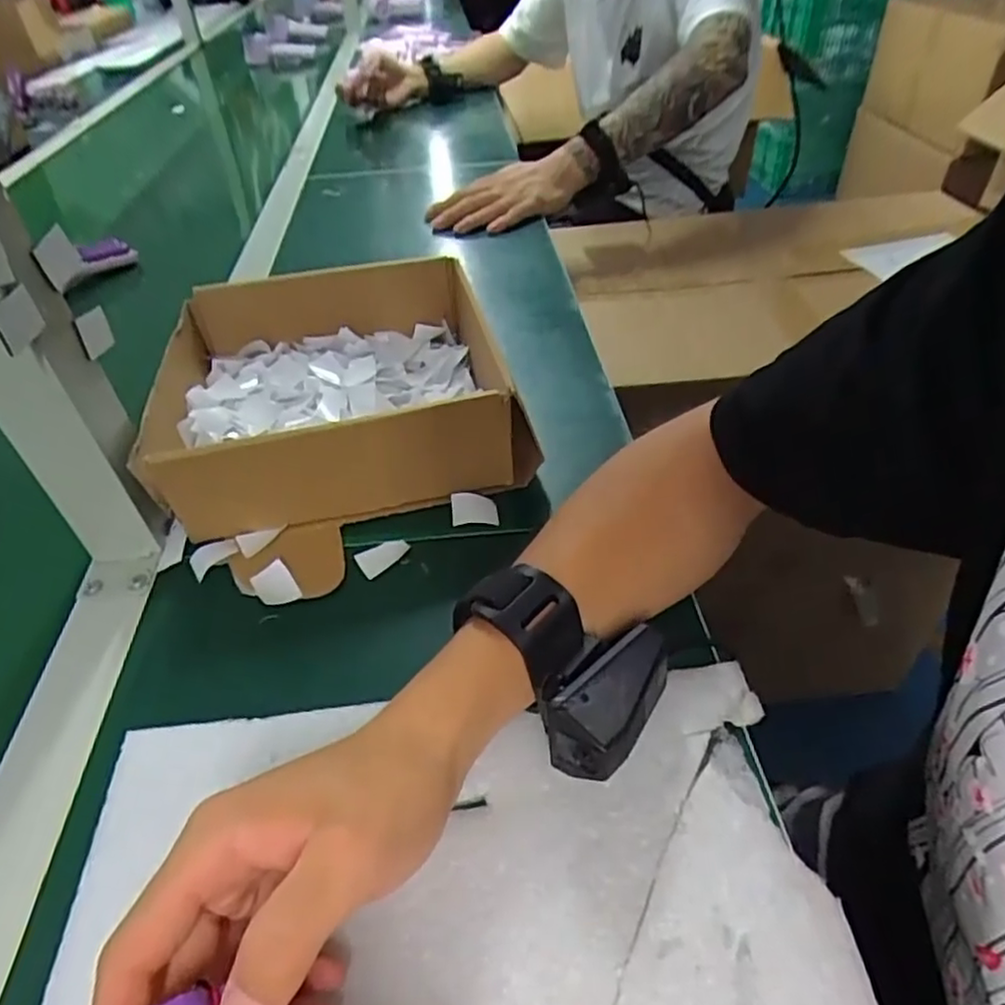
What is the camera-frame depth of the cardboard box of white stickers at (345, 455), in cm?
45.9
